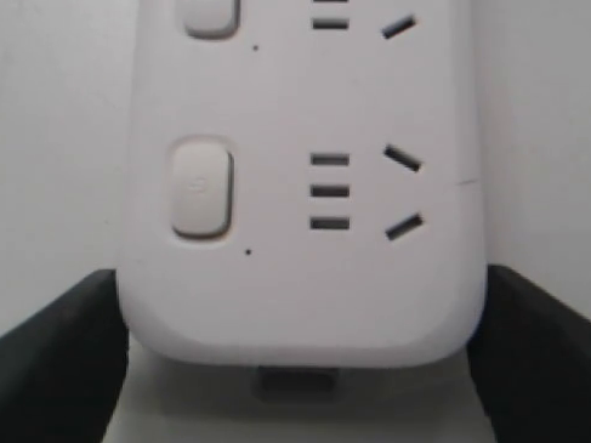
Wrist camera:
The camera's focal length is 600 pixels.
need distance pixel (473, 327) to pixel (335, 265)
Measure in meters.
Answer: 0.026
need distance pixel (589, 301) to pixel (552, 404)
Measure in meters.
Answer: 0.058
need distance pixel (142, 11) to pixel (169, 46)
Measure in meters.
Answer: 0.011
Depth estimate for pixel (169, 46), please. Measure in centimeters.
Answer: 11.5
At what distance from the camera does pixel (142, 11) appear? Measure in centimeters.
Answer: 11.9
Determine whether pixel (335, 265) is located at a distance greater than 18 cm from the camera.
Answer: No
